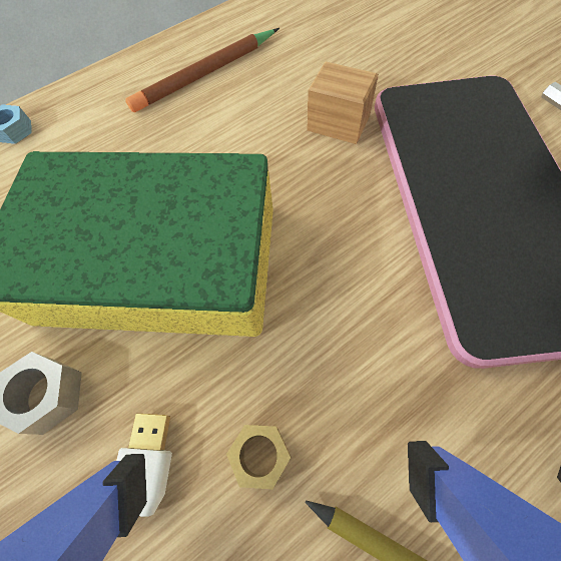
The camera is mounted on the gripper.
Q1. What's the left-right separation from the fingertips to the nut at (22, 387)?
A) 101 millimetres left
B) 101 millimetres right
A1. A

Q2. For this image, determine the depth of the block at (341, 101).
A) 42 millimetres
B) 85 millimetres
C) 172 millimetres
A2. C

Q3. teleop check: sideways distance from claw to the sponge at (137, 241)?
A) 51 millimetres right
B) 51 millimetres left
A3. B

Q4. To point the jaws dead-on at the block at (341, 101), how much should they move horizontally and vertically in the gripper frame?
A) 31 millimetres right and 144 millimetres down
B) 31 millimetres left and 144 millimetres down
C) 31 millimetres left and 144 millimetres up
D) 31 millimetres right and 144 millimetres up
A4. D

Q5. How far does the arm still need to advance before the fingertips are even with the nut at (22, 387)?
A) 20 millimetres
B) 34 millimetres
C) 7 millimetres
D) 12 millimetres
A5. B

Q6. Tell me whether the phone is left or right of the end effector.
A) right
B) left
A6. A

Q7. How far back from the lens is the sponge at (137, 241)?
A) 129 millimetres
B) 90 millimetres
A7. A

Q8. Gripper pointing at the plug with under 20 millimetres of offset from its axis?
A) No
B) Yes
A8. A

